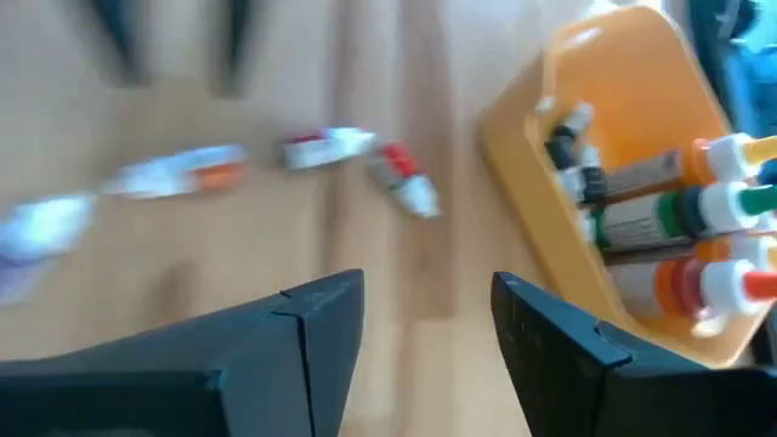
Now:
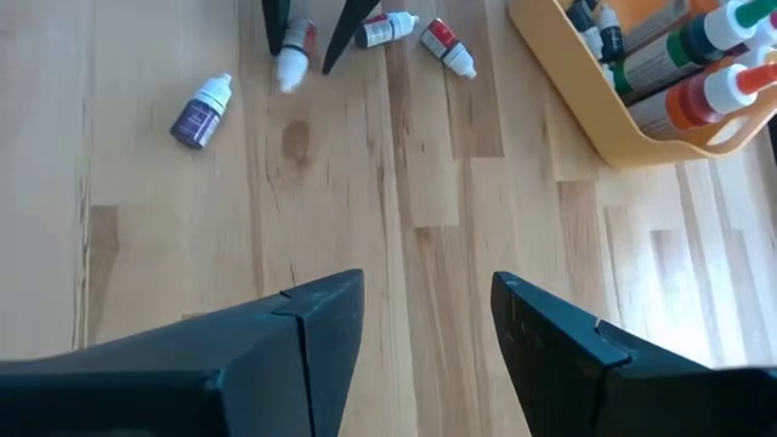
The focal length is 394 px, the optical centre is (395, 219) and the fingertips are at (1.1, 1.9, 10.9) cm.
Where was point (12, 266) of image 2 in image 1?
out of view
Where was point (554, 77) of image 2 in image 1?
[526, 222]
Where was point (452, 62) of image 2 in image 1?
[402, 198]
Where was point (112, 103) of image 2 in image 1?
out of view
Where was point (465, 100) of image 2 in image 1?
[417, 245]
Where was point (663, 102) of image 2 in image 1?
[650, 281]
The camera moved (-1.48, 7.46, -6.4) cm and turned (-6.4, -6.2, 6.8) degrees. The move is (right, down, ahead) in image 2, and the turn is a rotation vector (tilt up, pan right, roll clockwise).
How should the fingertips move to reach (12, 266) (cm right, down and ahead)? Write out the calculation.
In image 1: out of view, so can't triangulate
Depth by eye ≈ 19.6 cm
Right of the camera ≈ -19.3 cm
Down from the camera ≈ 2.4 cm
Offset = (right, down, depth) - fingertips = (-19.3, 2.4, 19.6) - (1.1, 1.9, 10.9) = (-20.4, 0.5, 8.7) cm
If I closed now, would that point be between the fingertips? no
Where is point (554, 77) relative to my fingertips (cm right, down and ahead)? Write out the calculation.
In image 1: (526, 222)
Lens distortion: small
Without the rotation = (526, 222) rotated by (6.4, 6.2, -6.8) degrees = (573, 158)
Parallax in y = 158 - 77 = 81 px
Pixels from centre = 158 - 219 = -61 px
Depth = (focal length * move down - pixels from centre * move ahead) / parallax = (394 * 7.46 - (-61) * (-6.4)) / 81 = (2939.24 - 390.4) / 81 = 2548.84 / 81 = 31.5 cm
Right of the camera ≈ 12.8 cm
Down from the camera ≈ -11.5 cm
Offset = (right, down, depth) - fingertips = (12.8, -11.5, 31.5) - (1.1, 1.9, 10.9) = (11.7, -13.4, 20.6) cm
If I closed now, would that point be between the fingertips? no
